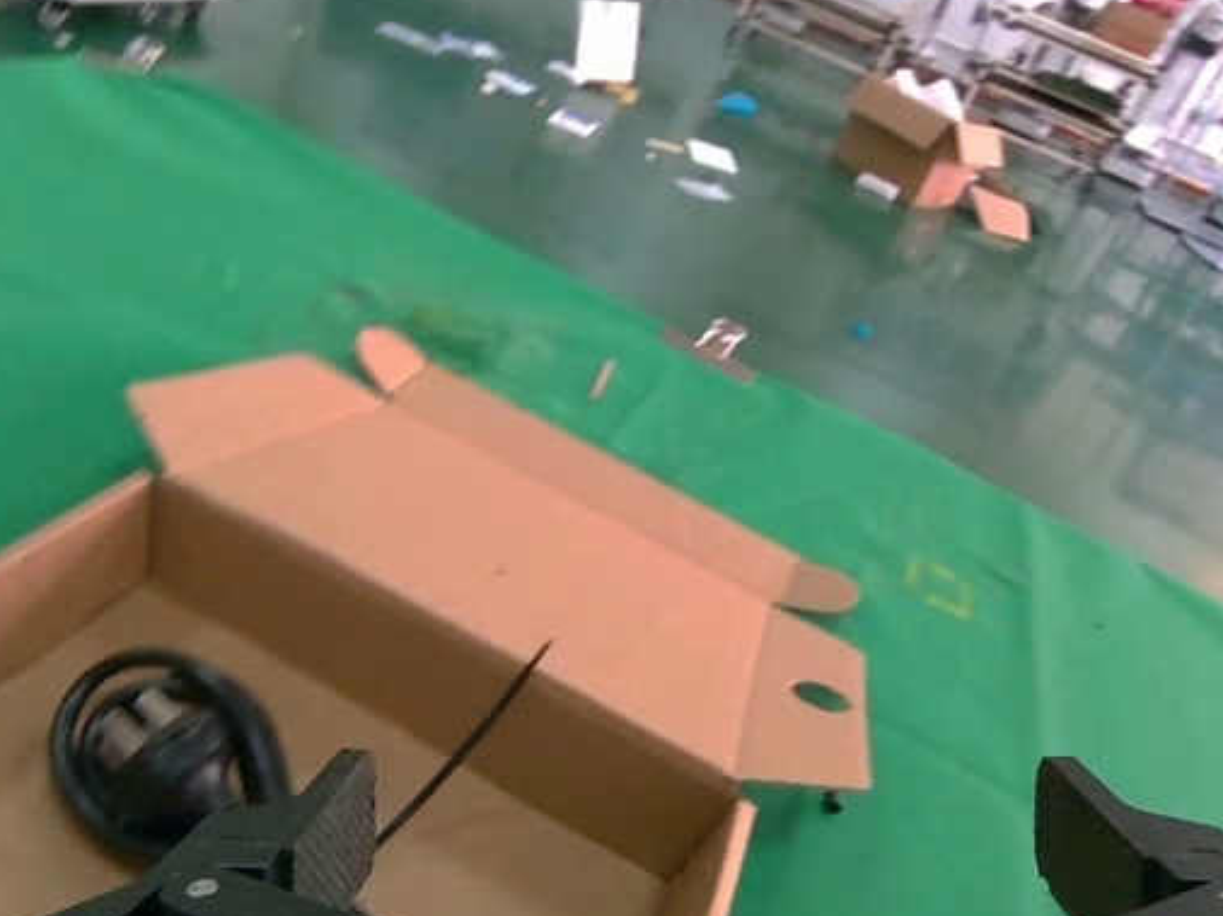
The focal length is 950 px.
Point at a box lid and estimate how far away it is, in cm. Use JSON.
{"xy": [412, 489], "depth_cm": 42.3}
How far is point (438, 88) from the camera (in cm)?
354.1
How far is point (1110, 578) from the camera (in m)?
0.624
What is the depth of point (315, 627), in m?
0.347
